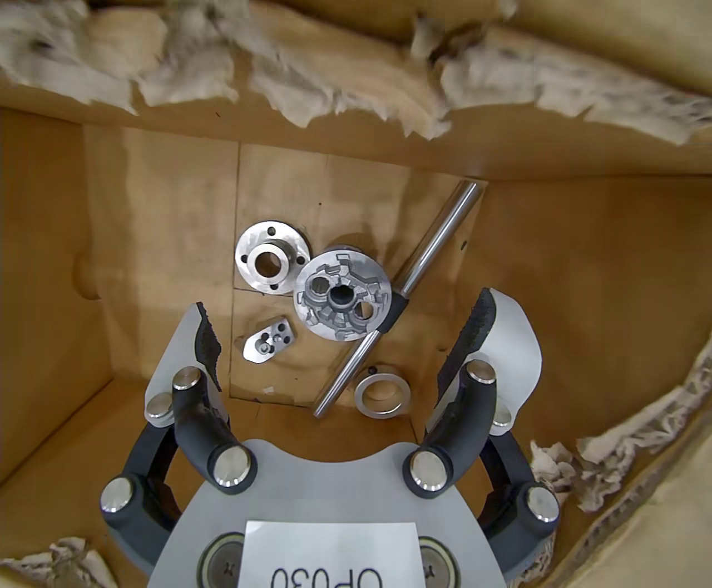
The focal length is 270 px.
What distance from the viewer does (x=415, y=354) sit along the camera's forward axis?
0.644 metres

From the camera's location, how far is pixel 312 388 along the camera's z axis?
2.216ft

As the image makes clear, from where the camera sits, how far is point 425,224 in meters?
0.546

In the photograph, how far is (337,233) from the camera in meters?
0.548

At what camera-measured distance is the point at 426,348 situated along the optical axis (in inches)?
25.10

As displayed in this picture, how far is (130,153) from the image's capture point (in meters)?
0.501

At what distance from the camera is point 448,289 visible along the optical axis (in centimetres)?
59.4

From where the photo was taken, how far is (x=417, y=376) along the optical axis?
26.08 inches

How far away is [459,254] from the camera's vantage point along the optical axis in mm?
570
